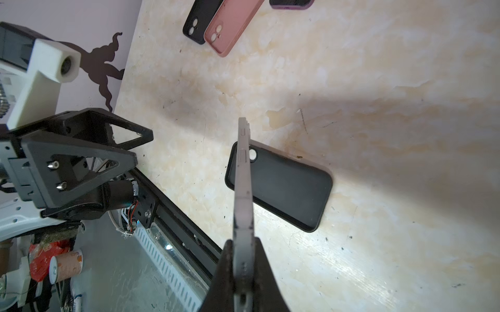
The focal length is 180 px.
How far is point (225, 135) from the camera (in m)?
0.308
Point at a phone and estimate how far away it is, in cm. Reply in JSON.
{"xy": [243, 189], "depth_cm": 7.7}
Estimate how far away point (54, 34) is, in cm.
46.9
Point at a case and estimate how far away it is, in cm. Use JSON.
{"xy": [286, 189], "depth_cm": 23.8}
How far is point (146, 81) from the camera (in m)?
0.472
